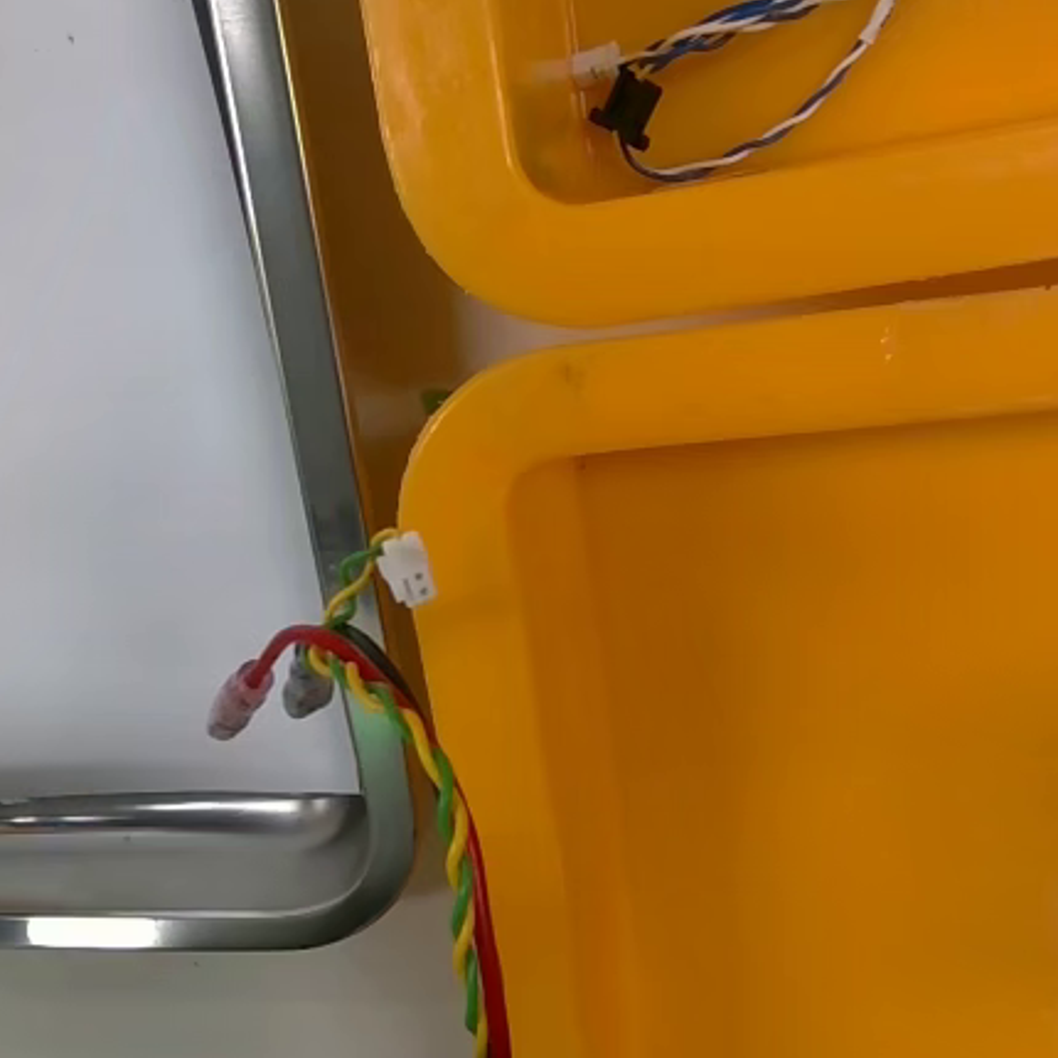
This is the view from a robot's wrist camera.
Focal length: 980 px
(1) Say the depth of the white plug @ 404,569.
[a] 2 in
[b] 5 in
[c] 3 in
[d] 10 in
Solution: [b]
